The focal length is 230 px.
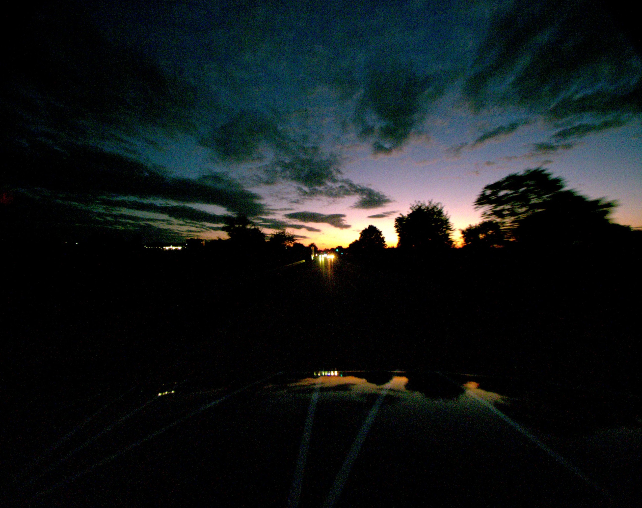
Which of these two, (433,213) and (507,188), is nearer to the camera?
(507,188)

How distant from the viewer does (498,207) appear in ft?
85.0

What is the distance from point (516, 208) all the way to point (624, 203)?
342 inches

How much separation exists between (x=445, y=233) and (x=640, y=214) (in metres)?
27.5

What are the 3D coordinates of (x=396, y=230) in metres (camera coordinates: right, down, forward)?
(16.95, -6.01, 51.66)

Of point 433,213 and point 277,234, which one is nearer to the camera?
point 433,213

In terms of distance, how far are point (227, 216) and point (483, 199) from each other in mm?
49457

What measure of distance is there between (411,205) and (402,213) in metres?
7.82

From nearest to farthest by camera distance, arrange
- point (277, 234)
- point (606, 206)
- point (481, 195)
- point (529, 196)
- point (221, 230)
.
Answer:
point (606, 206) → point (529, 196) → point (481, 195) → point (221, 230) → point (277, 234)

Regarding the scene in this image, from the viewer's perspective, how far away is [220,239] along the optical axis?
4075cm

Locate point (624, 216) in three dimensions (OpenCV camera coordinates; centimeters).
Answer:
(1921, -252, 1434)

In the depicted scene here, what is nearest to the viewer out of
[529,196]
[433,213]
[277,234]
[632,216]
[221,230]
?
[632,216]

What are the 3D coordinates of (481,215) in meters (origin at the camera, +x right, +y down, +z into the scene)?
(20.57, -5.33, 29.11)

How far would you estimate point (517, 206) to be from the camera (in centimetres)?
2219

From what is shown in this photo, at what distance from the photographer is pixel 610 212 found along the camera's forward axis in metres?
18.1

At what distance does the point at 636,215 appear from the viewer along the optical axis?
14.2 m

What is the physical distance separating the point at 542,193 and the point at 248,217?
52.0 meters

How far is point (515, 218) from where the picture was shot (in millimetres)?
24399

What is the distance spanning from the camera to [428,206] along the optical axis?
43.4m

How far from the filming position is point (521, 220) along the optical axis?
2411 centimetres

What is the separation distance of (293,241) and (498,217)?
59.6m

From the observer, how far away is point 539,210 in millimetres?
20622

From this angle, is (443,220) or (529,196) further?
(443,220)
